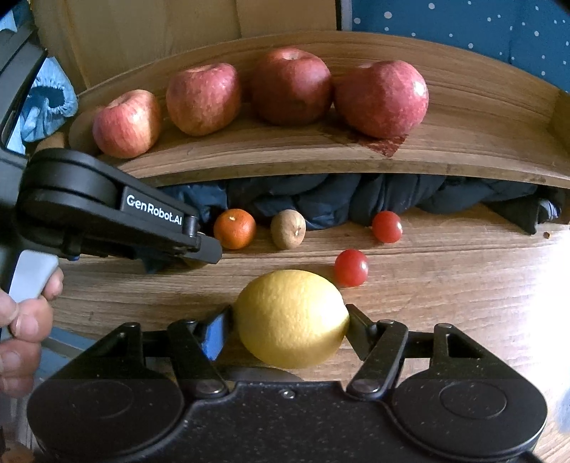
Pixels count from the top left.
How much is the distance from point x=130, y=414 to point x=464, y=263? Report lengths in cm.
22.8 centimeters
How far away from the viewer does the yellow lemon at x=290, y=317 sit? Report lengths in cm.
10.9 centimeters
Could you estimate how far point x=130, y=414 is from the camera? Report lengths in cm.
4.0 centimeters
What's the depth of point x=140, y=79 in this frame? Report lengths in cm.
20.4 centimeters
